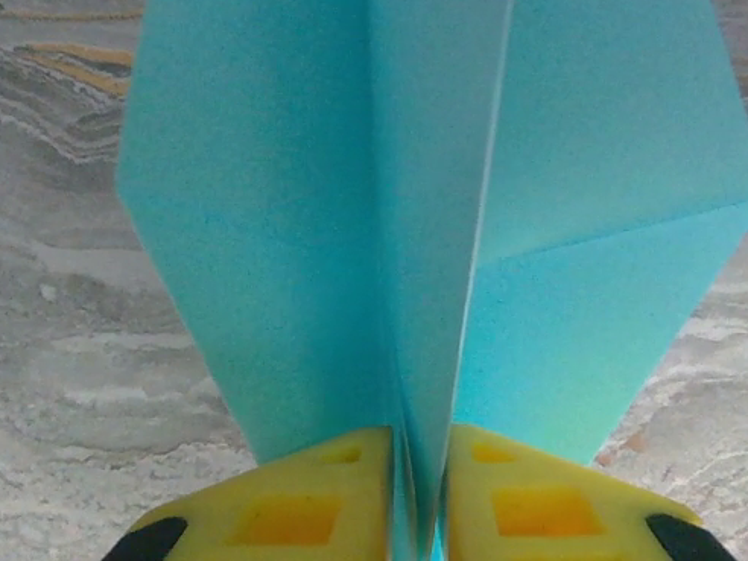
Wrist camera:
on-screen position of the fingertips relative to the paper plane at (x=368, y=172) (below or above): Below.
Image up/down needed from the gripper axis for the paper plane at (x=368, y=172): Up.
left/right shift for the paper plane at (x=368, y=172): Left by 0.7 cm.
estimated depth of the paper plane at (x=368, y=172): 8.5 cm.
